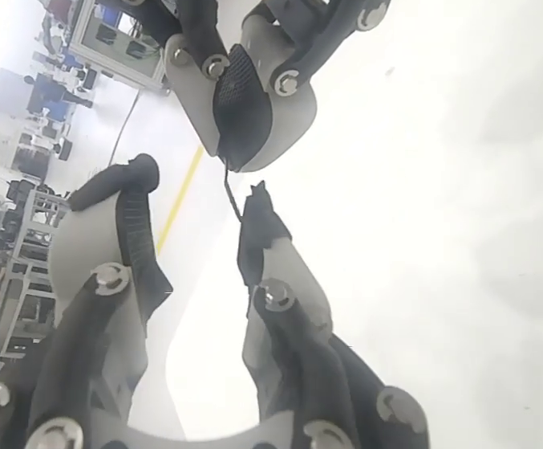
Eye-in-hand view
distance camera the white table at pixel [540, 203]
Give it in m. Answer: ~0.283 m
quick check: the spot at pixel [541, 113] or the spot at pixel [412, 143] closer to cam? Answer: the spot at pixel [541, 113]
What's the distance to the spot at pixel [56, 367] from the camera position? Give it in m. Answer: ~0.068 m
does the spot at pixel [451, 290] sit closer to the lens than the spot at pixel [139, 124] does
True or false? Answer: true
depth from camera for the spot at pixel [322, 255]
Give it in m. Answer: ~0.406 m
How far from the camera would you say the spot at pixel [111, 261] is? Give it in m. Answer: ~0.097 m
